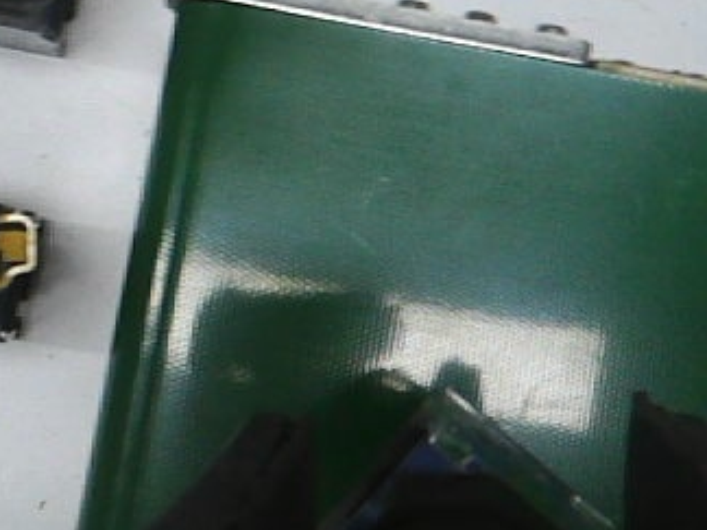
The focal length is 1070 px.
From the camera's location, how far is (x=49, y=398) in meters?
0.264

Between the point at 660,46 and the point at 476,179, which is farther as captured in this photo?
the point at 660,46

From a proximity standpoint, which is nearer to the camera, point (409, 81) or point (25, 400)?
point (409, 81)

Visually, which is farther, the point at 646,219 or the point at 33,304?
the point at 33,304

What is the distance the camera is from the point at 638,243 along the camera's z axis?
0.200 metres

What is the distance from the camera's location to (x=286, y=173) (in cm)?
20.0

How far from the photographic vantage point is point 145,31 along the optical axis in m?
0.270

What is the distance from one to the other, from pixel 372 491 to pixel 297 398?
49 mm

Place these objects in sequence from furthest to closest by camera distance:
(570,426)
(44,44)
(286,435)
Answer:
(44,44), (570,426), (286,435)

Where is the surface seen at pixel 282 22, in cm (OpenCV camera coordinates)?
(-1.3, -4.5, 20.0)

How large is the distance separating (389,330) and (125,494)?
5.4cm

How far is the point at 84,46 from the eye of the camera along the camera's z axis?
27.0cm

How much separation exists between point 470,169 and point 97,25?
0.382 feet

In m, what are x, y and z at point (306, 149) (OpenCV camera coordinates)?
(-0.009, -0.021, 0.200)

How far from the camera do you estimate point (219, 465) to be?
110 millimetres

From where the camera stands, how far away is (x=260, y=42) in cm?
20.0

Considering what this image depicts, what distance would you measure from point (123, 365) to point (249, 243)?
0.103 feet

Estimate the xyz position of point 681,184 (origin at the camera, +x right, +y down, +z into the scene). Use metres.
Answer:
(0.063, -0.016, 0.201)

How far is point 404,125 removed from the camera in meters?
0.200

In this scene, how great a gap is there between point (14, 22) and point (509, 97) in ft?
0.369

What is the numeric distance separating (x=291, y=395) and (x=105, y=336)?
83mm

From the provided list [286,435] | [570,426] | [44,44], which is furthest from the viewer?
[44,44]

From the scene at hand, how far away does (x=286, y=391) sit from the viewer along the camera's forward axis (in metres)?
0.197
